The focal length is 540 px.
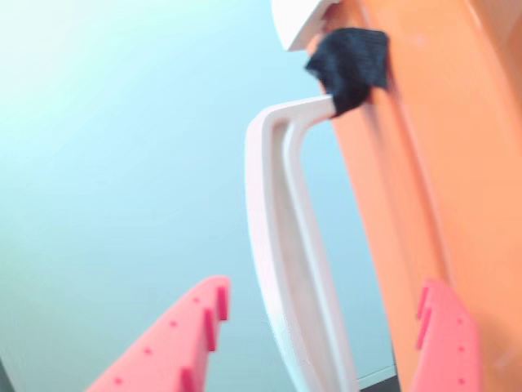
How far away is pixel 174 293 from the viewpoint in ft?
1.957

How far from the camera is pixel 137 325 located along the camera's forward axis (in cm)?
59.5
